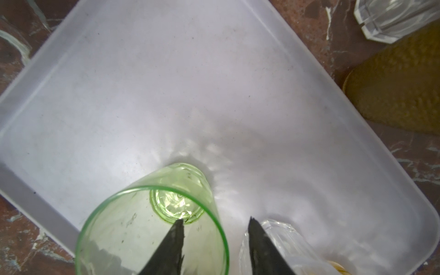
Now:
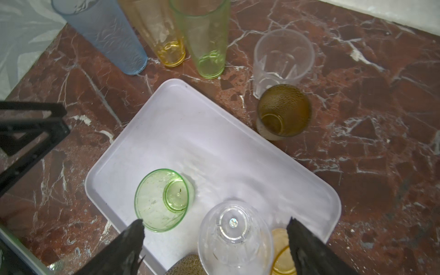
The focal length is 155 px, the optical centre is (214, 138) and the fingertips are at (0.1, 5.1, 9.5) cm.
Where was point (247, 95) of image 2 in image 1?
[341, 11]
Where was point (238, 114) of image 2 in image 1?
[314, 52]
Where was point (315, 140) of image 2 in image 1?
[430, 133]
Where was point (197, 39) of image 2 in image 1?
out of view
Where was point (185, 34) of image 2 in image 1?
out of view
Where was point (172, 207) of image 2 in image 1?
[167, 212]
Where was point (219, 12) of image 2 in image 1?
out of view
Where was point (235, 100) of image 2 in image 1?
[314, 17]
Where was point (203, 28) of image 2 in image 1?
out of view
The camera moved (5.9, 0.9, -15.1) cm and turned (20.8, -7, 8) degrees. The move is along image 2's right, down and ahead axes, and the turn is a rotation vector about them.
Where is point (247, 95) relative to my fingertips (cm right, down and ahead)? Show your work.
In image 1: (341, 11)
Lens distortion: small
Corrected for the turn = (341, 11) rotated by (-20.8, 7, -8) degrees = (330, 65)
Disparity in x = 330 − 247 = 83 px
Pixels from centre = 330 − 214 = 116 px
Depth = (focal length × move right − pixels from centre × move ahead) / disparity = (155 × 5.9 − 116 × (-15.1)) / 83 = (914.5 − (-1751.6)) / 83 = 2666.1 / 83 = 32.1 cm
Right of the camera ≈ 6.8 cm
Down from the camera ≈ -8.3 cm
From the fingertips = (right, down, depth) − fingertips = (6.8, -8.3, 32.1) − (0.1, 5.1, 9.5) = (6.7, -13.4, 22.6) cm
Is that point where the fingertips would close? no
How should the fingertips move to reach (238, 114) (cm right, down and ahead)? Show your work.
In image 1: (314, 52)
Lens distortion: small
Corrected for the turn = (314, 52) rotated by (-20.8, 7, -8) degrees = (318, 99)
Disparity in x = 318 − 238 = 80 px
Pixels from centre = 318 − 214 = 104 px
Depth = (focal length × move right − pixels from centre × move ahead) / disparity = (155 × 5.9 − 104 × (-15.1)) / 80 = (914.5 − (-1570.4)) / 80 = 2484.9 / 80 = 31.1 cm
Right of the camera ≈ 4.8 cm
Down from the camera ≈ -4.5 cm
From the fingertips = (right, down, depth) − fingertips = (4.8, -4.5, 31.1) − (0.1, 5.1, 9.5) = (4.7, -9.6, 21.6) cm
Is that point where the fingertips would close? no
